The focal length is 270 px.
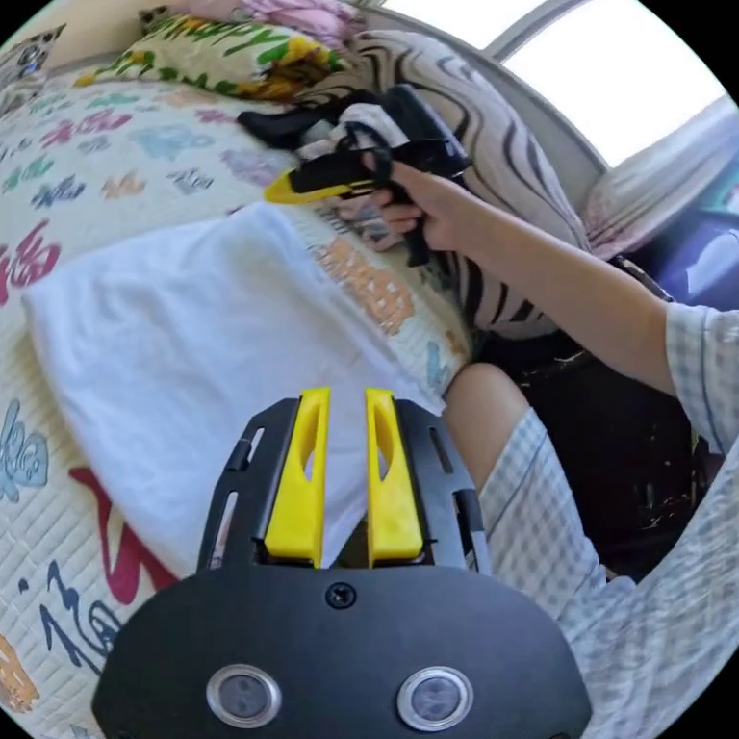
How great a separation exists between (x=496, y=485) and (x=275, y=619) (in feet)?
1.282

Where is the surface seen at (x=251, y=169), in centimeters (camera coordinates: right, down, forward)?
(-24.8, -44.2, 46.6)

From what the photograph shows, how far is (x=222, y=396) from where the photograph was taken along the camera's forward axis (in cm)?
25.9

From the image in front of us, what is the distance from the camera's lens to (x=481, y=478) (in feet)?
1.222

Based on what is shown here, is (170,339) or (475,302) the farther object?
(475,302)

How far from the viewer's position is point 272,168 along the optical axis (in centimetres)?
50.7

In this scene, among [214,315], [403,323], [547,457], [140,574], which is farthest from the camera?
[403,323]

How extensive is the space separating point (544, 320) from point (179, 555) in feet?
2.348

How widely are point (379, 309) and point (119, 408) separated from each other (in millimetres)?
407

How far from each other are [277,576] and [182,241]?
41.9cm

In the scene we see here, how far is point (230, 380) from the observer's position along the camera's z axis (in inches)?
10.67

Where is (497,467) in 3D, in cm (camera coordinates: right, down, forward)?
(19.4, 14.3, 36.5)

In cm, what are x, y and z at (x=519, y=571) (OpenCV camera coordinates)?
(20.0, 25.6, 26.2)

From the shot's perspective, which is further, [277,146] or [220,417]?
[277,146]

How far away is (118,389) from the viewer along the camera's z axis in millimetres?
198

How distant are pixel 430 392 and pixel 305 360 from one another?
9.10 inches

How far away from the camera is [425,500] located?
71mm

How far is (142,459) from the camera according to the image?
18.9 centimetres

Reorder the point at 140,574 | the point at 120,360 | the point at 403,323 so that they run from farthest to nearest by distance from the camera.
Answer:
the point at 403,323 > the point at 120,360 > the point at 140,574

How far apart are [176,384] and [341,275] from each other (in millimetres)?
318

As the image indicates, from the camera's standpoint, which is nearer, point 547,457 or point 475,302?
point 547,457

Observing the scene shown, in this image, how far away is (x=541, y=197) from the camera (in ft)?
1.611

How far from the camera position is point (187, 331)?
265 mm
